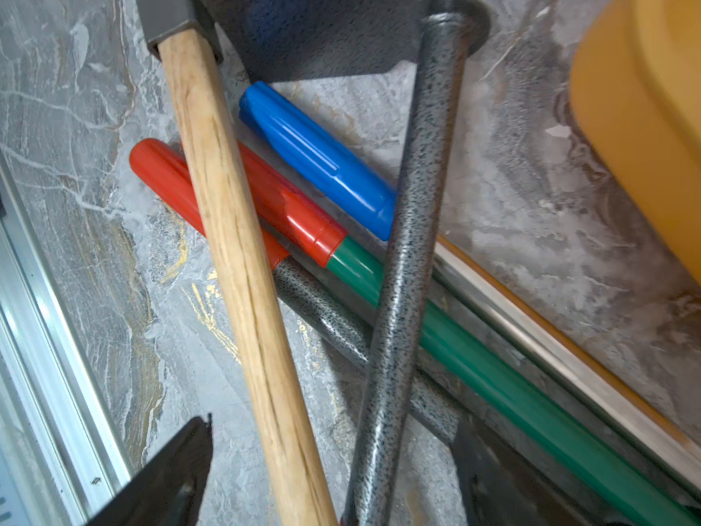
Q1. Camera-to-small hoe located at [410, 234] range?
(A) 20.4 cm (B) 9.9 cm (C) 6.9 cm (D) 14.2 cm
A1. (D)

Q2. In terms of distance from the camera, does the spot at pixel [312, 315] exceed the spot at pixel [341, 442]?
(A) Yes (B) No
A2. (B)

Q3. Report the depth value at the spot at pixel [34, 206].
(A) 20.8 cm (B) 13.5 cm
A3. (A)

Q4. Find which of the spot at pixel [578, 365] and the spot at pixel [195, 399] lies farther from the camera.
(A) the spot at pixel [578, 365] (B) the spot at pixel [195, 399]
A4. (B)

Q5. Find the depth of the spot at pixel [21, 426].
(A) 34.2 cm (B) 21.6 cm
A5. (B)

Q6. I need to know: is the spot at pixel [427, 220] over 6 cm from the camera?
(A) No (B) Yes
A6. (B)

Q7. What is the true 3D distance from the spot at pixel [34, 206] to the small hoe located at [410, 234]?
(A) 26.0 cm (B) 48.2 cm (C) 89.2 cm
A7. (A)

